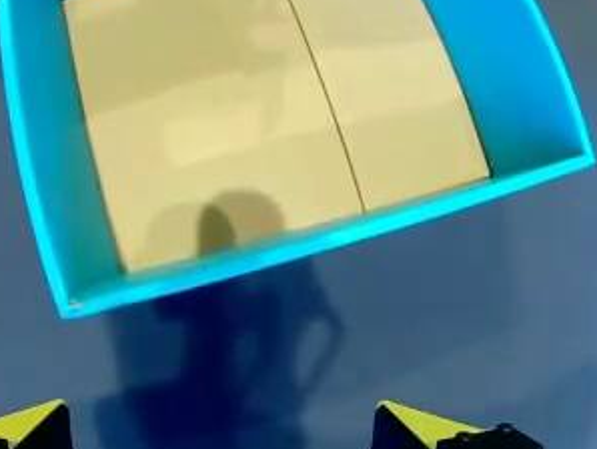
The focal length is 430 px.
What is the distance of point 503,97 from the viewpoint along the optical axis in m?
0.339

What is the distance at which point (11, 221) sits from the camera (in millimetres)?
314

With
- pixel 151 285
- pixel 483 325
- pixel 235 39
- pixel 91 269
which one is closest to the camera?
pixel 151 285

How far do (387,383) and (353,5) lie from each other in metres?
0.362

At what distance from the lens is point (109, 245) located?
0.306 m

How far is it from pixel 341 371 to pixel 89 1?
421 mm

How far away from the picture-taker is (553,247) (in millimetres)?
413

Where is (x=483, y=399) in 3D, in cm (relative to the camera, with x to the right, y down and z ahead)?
(20.2, 17.7, 38.9)

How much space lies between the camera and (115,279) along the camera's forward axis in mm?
279

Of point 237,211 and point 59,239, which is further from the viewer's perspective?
point 237,211

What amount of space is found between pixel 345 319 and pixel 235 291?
0.100m

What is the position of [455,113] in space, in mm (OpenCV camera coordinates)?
(158, -109, 391)

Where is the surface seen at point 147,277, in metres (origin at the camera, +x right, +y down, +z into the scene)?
(-0.091, 0.032, 0.243)

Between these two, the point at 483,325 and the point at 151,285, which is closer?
the point at 151,285

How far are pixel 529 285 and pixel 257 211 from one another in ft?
0.981

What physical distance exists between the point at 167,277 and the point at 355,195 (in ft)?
0.671

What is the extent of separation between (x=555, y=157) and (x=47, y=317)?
1.481ft

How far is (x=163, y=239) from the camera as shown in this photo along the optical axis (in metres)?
0.336

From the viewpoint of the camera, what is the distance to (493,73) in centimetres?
34.1

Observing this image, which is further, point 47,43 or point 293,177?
point 293,177

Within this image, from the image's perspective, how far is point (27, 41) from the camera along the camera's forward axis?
21.8 cm

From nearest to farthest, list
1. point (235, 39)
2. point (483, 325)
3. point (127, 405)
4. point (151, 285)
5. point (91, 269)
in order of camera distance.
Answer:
1. point (151, 285)
2. point (91, 269)
3. point (127, 405)
4. point (235, 39)
5. point (483, 325)

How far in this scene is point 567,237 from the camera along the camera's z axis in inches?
16.48
